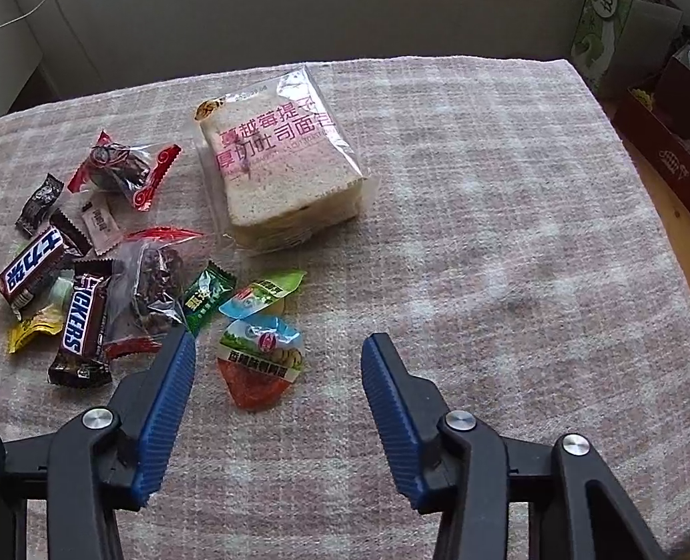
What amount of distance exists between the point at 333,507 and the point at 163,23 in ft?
2.471

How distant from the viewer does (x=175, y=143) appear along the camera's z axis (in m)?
0.279

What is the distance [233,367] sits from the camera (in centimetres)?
18.7

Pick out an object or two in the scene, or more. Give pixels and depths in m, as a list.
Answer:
- snacks (85, 282): 0.215 m
- bread (285, 162): 0.222 m

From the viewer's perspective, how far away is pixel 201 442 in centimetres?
18.7

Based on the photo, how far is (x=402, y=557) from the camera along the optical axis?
164mm

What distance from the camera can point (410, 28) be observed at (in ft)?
2.131

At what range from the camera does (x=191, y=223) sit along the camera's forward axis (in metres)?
0.247

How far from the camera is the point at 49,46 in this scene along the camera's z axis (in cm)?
55.9

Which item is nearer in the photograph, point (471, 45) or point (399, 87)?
point (399, 87)

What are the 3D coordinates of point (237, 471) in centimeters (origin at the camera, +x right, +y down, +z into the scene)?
(-4.8, 9.5, 18.1)

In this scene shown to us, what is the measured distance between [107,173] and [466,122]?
26.2 cm

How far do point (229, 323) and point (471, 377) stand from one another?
13.2 cm

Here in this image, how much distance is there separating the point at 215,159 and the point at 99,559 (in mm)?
225

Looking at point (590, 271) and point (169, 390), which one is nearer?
point (169, 390)

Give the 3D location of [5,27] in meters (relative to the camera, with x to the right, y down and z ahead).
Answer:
(-0.603, -0.455, 0.447)

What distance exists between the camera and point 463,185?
0.850ft

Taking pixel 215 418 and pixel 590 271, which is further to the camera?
pixel 590 271
